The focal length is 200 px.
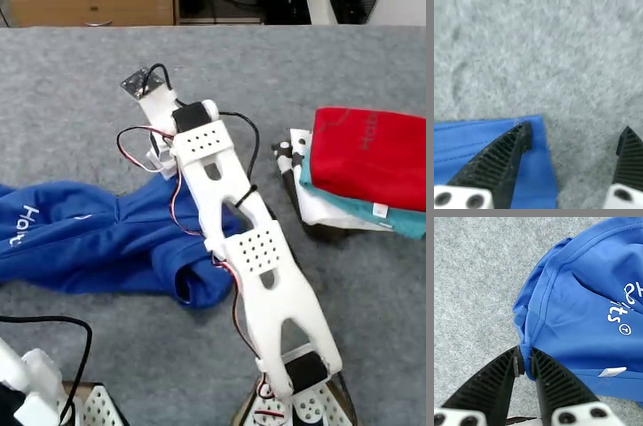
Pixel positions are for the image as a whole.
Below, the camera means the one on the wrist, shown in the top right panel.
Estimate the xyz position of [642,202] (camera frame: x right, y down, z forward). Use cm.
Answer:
(3.8, 3.6, 7.3)

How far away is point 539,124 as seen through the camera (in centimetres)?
14.3

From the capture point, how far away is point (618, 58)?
0.439ft

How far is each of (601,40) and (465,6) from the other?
9.1 cm

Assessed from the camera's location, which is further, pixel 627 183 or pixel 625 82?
pixel 625 82

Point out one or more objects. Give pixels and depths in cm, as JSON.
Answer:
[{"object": "blue shirt", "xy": [458, 144], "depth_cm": 14.3}]

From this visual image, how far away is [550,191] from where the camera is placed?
0.481ft

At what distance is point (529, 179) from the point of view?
5.51 inches

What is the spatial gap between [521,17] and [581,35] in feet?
0.135

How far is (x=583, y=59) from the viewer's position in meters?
0.135

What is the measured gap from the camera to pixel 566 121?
0.145 m

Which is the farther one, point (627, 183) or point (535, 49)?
point (535, 49)

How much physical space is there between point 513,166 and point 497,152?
11 millimetres

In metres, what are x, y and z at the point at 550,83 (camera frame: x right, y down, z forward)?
(0.008, -0.015, 0.139)

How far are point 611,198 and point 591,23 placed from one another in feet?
0.344

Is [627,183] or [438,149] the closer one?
[627,183]

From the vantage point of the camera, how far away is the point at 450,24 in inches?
5.19

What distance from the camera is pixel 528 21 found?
13.0 cm
